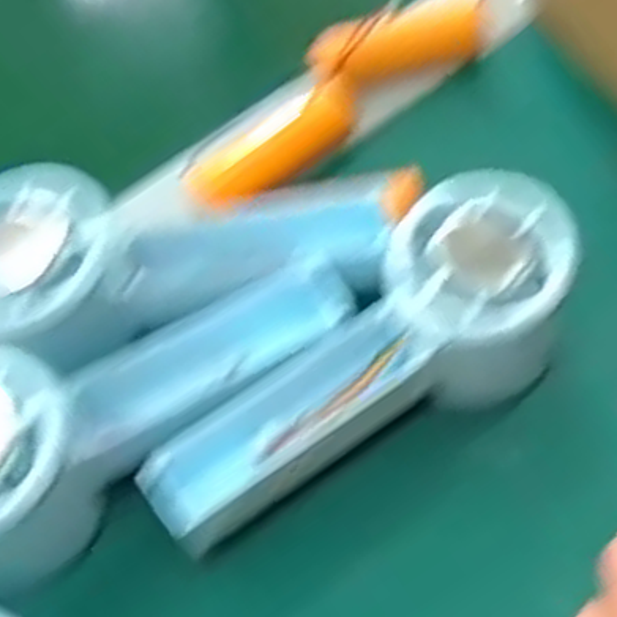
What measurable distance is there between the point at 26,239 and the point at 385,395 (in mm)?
130

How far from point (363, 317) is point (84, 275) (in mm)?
93

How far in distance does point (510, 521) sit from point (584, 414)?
0.157 feet

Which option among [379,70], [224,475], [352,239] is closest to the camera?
[224,475]

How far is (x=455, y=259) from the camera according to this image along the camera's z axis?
0.341 m

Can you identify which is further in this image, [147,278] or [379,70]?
[379,70]

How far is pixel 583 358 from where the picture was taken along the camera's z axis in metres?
0.401

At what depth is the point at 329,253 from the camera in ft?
1.219

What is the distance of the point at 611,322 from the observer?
0.406 metres

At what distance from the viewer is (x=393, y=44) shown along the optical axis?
0.445 meters

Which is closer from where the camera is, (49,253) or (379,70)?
(49,253)

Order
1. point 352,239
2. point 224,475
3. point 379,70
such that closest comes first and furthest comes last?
point 224,475, point 352,239, point 379,70

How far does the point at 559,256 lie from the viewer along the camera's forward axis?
34.1cm

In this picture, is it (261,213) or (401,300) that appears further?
(261,213)

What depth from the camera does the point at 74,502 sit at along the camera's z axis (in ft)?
1.199

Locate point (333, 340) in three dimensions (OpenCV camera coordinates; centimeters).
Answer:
(0.8, 1.0, 35.7)

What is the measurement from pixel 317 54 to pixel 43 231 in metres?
0.144

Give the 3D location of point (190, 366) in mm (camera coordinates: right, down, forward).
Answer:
(-40, 20, 374)

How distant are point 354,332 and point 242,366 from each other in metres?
0.046

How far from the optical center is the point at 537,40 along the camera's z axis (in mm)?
460

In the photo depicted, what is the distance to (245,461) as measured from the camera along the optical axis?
1.126 feet

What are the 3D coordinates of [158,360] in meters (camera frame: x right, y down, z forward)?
(-0.051, 0.018, 0.369)

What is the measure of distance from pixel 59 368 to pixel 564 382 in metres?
0.181
